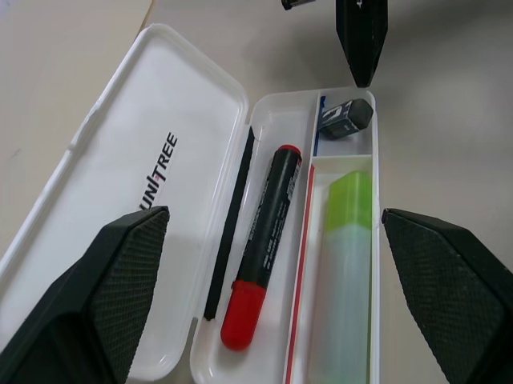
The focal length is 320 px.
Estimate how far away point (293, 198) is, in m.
0.18
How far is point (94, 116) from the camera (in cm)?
13.4
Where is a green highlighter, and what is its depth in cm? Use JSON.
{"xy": [344, 272], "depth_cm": 13.9}
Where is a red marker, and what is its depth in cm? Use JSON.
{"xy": [263, 242], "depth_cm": 15.7}
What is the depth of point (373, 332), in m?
0.13
